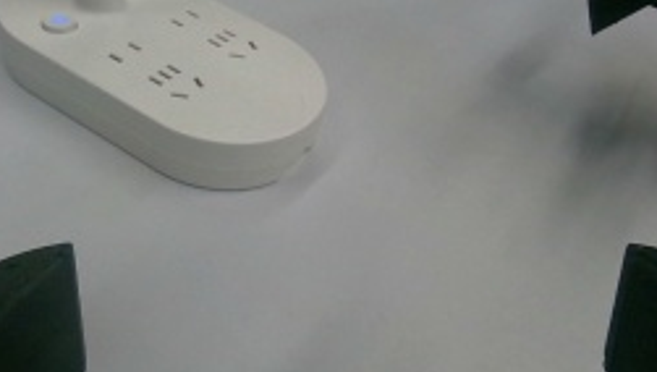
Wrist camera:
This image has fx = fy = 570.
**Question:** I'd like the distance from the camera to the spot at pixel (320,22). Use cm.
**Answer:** about 38.4 cm

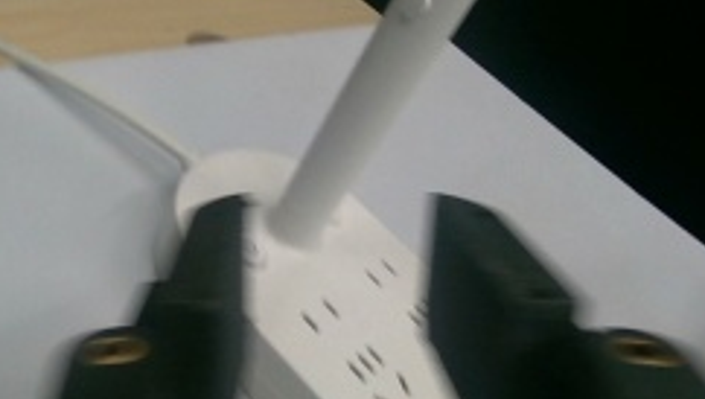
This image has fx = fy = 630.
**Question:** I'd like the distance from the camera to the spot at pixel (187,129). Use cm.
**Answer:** about 33.0 cm

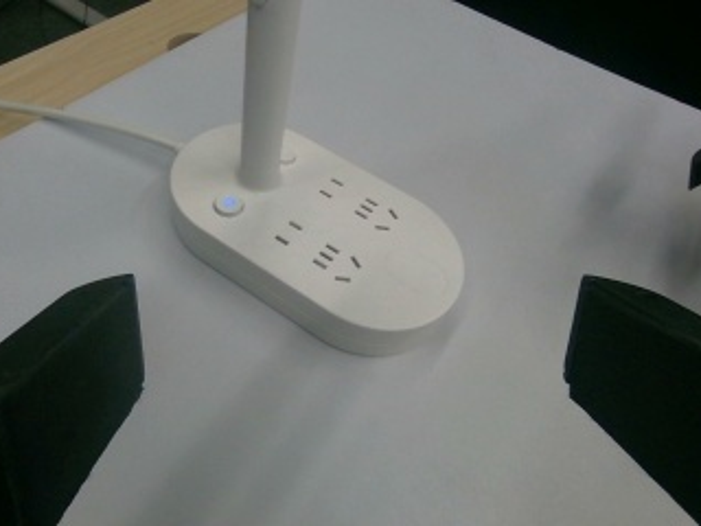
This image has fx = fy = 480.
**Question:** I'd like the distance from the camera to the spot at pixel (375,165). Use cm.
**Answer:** about 34.6 cm

